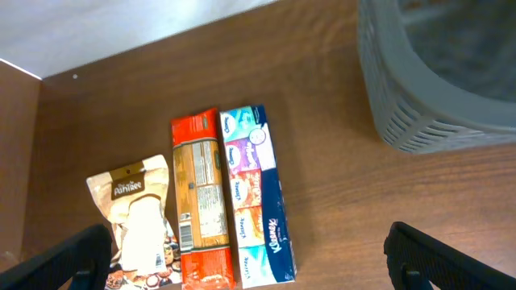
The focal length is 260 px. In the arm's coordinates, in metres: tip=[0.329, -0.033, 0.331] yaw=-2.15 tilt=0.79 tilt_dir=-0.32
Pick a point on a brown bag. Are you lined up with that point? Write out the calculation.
Brown bag: at (132, 213)
Going straight down, the gripper lands at: (312, 230)
Error right in the picture ≈ -0.313 m
Error up in the picture ≈ 0.024 m
Picture right, in the arm's axes = (cos(yaw), sin(yaw)) = (cos(-2.15), sin(-2.15)) = (-0.547, -0.837)
Picture up, in the arm's axes = (-sin(yaw), cos(yaw)) = (0.837, -0.547)
Move = error right × picture right + error up × picture up = -0.313 × (-0.547, -0.837) + 0.024 × (0.837, -0.547) = (0.191, 0.249) m
Goal = tip + move = (0.329, -0.033) + (0.191, 0.249) = (0.520, 0.216) m
Length of the move = √(0.191² + 0.249²) = 0.314 m
Lined up (within 0.02 m)? 0.314 ≥ 0.02, so no
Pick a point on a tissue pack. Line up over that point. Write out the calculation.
Tissue pack: at (257, 193)
Going straight down, the gripper lands at: (312, 230)
Error right in the picture ≈ -0.076 m
Error up in the picture ≈ 0.052 m
Picture right, in the arm's axes = (cos(yaw), sin(yaw)) = (cos(-2.15), sin(-2.15)) = (-0.547, -0.837)
Picture up, in the arm's axes = (-sin(yaw), cos(yaw)) = (0.837, -0.547)
Move = error right × picture right + error up × picture up = -0.076 × (-0.547, -0.837) + 0.052 × (0.837, -0.547) = (0.085, 0.035) m
Goal = tip + move = (0.329, -0.033) + (0.085, 0.035) = (0.414, 0.002) m
Length of the move = √(0.085² + 0.035²) = 0.092 m
Already lined up (within 0.02 m)? 0.092 ≥ 0.02, so no
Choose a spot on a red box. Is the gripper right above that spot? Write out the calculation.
Red box: at (200, 200)
Going straight down, the gripper lands at: (312, 230)
Error right in the picture ≈ -0.180 m
Error up in the picture ≈ 0.045 m
Picture right, in the arm's axes = (cos(yaw), sin(yaw)) = (cos(-2.15), sin(-2.15)) = (-0.547, -0.837)
Picture up, in the arm's axes = (-sin(yaw), cos(yaw)) = (0.837, -0.547)
Move = error right × picture right + error up × picture up = -0.180 × (-0.547, -0.837) + 0.045 × (0.837, -0.547) = (0.136, 0.126) m
Goal = tip + move = (0.329, -0.033) + (0.136, 0.126) = (0.465, 0.093) m
Length of the move = √(0.136² + 0.126²) = 0.185 m
Lined up (within 0.02 m)? 0.185 ≥ 0.02, so no
